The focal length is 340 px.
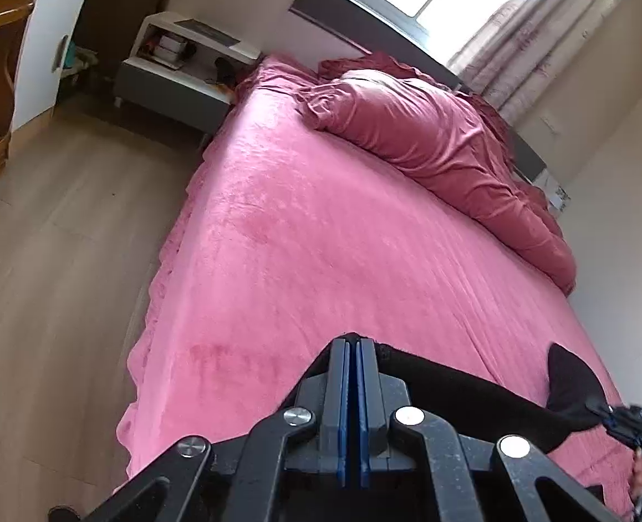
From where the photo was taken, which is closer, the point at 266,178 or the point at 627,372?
the point at 266,178

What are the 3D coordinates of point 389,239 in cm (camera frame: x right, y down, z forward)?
(14.3, -4.5, 70.3)

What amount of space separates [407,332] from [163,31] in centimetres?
156.8

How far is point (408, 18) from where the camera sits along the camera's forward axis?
1.522 metres

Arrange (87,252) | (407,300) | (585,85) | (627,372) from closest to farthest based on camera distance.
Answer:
(407,300) < (87,252) < (627,372) < (585,85)

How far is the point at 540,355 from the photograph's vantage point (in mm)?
744

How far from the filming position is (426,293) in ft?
2.068

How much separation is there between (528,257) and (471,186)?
19.44 inches

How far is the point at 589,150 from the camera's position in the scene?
2.030m

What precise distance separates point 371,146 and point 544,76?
148.5 centimetres

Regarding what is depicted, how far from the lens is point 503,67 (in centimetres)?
152.9

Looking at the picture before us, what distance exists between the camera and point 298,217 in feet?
1.921

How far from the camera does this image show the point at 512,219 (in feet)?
3.959

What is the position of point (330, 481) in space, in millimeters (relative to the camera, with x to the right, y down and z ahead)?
(1, 50, 66)

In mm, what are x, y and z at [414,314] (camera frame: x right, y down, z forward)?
(160, 92, 564)

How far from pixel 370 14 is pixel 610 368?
244.4 cm

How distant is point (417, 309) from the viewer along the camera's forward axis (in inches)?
22.76

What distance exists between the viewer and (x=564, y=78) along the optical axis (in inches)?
64.45

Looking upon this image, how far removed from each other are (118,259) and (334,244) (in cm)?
67.5

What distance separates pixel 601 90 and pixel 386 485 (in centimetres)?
293.1

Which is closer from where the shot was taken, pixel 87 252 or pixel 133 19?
pixel 87 252

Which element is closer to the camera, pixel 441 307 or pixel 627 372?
pixel 441 307

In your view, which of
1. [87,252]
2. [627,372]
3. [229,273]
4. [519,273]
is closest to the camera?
[229,273]
